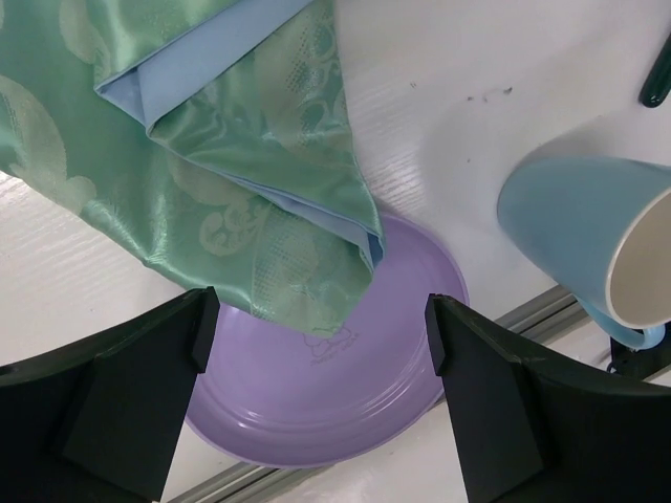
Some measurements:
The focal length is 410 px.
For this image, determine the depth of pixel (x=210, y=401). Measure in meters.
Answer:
I'd estimate 0.270 m.
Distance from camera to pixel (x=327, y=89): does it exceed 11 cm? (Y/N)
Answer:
Y
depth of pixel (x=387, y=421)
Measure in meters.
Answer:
Approximately 0.312 m.
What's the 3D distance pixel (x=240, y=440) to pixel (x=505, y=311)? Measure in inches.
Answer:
roughly 8.8 in
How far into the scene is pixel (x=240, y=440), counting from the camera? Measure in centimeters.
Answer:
28.3 cm, roughly.
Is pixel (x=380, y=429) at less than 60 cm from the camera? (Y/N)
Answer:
Y
